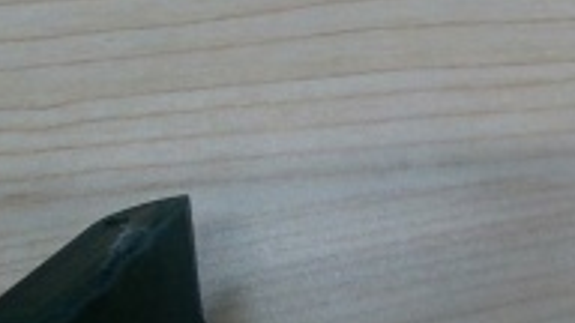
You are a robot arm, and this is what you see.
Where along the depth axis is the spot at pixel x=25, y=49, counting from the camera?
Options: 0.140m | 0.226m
0.140m
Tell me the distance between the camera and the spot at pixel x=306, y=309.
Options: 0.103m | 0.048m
0.103m
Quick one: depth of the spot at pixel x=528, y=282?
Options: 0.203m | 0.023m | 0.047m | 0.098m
0.098m
